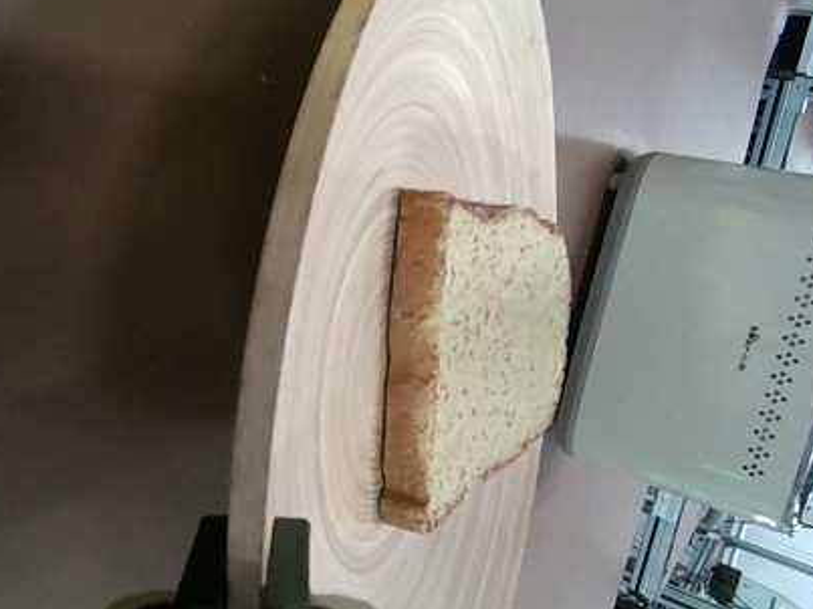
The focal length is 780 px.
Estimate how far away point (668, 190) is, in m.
0.55
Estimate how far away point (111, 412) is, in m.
0.22
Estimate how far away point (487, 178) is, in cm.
28.6
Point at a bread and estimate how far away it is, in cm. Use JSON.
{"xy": [487, 351], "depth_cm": 26.5}
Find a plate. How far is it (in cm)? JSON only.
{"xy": [436, 71], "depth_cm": 23.3}
